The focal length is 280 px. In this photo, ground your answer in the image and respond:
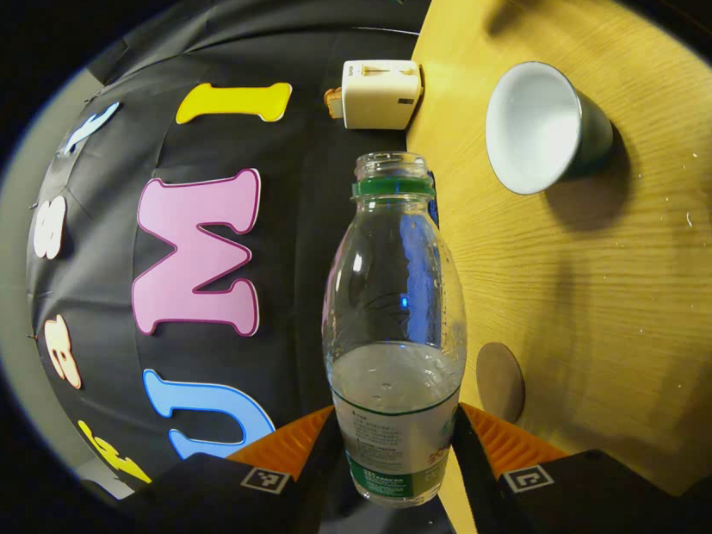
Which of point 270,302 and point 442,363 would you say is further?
point 270,302

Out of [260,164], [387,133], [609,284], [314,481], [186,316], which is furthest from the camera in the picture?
[387,133]

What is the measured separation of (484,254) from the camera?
0.25 m

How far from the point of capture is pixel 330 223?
557 mm

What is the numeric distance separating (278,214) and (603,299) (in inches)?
21.15

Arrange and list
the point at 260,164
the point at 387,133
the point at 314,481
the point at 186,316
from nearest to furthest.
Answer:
the point at 314,481 → the point at 186,316 → the point at 260,164 → the point at 387,133

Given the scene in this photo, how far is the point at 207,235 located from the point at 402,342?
1.730 ft

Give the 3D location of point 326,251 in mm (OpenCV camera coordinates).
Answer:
(-59, -36, 549)

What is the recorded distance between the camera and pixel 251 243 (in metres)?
0.52

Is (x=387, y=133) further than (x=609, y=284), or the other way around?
(x=387, y=133)

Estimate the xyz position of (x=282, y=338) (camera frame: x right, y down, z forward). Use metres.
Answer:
(-0.145, 0.153, 0.510)

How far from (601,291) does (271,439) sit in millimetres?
177

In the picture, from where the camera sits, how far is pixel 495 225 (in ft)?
0.73

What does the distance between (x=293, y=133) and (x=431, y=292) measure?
613 mm

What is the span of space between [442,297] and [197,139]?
0.69 m

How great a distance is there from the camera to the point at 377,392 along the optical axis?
90 mm

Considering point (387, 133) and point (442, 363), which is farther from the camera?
point (387, 133)

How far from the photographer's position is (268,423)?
18.53 inches

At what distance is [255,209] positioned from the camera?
522mm

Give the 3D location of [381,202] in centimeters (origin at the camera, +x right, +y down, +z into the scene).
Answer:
(0.9, -2.6, 9.6)

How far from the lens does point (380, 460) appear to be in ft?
0.31

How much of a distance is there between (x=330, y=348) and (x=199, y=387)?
542 mm

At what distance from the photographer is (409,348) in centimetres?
8.9
